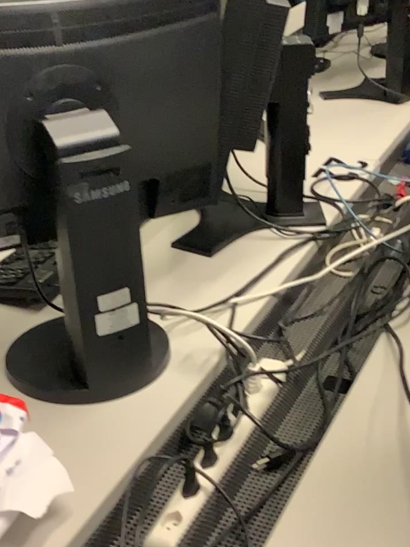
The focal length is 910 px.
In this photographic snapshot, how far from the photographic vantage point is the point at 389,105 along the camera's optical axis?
2.49 meters

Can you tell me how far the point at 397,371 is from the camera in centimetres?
131

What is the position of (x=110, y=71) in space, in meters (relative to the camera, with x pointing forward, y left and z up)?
(1.22, 0.13, 0.27)

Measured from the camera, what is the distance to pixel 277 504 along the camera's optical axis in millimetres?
1182

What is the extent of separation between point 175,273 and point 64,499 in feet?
1.97

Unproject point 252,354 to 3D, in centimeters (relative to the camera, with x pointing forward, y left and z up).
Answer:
(141, -7, -12)

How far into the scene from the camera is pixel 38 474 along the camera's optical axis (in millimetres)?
1038

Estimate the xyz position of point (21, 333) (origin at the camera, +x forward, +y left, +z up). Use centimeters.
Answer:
(144, 29, -9)

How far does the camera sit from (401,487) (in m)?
1.09

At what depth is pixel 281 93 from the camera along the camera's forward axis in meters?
1.54

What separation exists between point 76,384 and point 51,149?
331 millimetres

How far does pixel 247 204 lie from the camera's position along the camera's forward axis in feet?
6.14

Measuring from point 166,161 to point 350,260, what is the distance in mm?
545

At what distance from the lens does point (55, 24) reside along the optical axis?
3.82ft

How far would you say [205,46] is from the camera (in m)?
1.30
